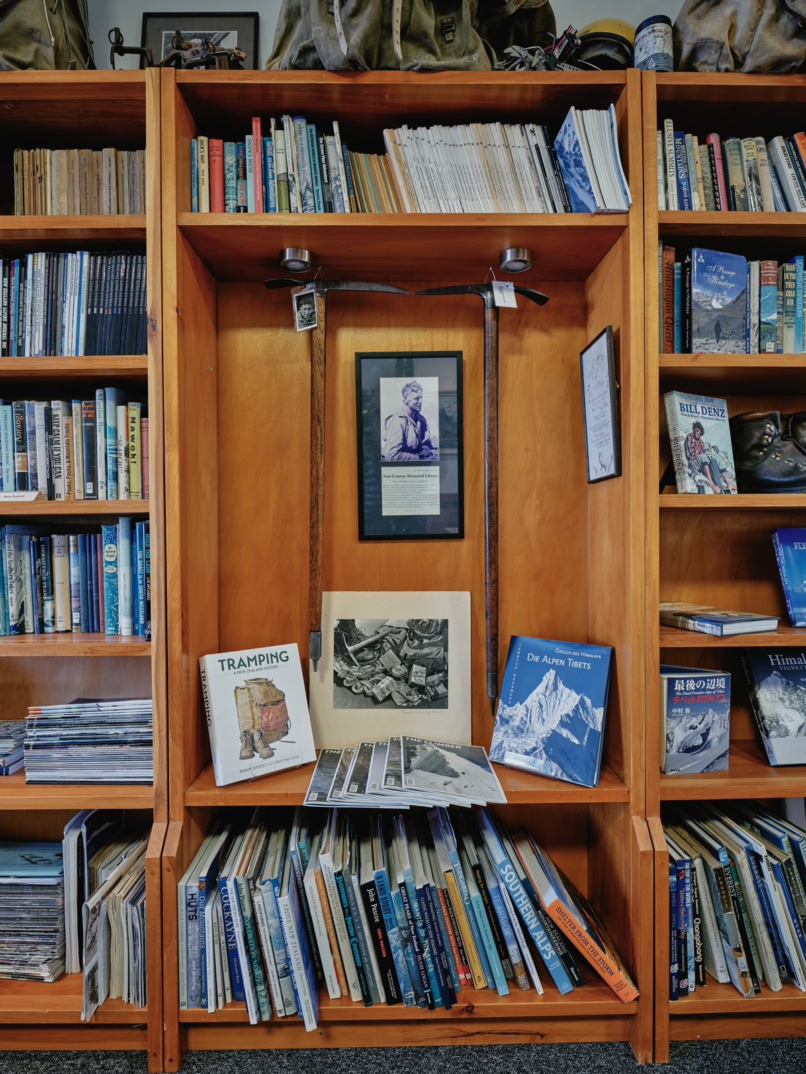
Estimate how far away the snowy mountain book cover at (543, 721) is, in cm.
139.8
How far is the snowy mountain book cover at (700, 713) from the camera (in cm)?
137.5
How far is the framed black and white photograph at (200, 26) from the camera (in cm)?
158.5
